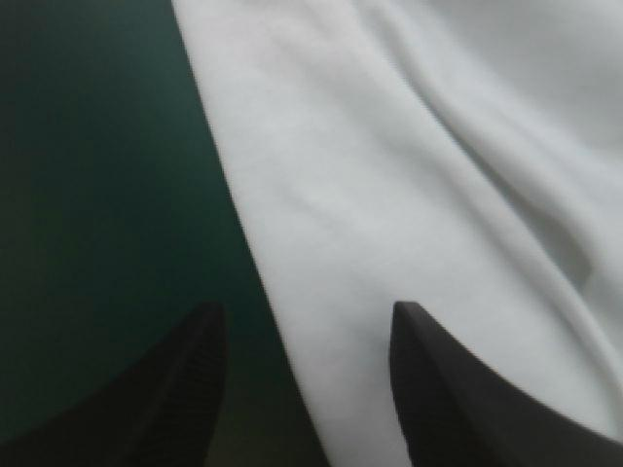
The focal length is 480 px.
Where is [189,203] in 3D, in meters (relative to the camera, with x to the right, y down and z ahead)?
(-0.035, -0.002, 0.141)

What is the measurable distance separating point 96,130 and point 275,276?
0.068m

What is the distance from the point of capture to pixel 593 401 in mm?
131

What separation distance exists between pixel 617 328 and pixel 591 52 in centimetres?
7.6

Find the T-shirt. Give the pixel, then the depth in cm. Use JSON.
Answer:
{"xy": [409, 195], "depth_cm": 13.6}

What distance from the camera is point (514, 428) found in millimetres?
67

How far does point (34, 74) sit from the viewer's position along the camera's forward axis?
142 mm

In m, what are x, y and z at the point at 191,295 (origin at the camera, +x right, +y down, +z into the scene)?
(-0.034, 0.025, 0.141)

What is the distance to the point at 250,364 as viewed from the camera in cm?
14.1

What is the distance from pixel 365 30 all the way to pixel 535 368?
0.344 feet

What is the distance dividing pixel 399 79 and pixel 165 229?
80 mm

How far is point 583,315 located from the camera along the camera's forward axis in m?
0.132

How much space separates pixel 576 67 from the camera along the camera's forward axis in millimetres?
135

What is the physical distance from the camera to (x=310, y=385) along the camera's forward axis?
13.9 cm

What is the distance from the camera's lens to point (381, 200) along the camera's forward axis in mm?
136
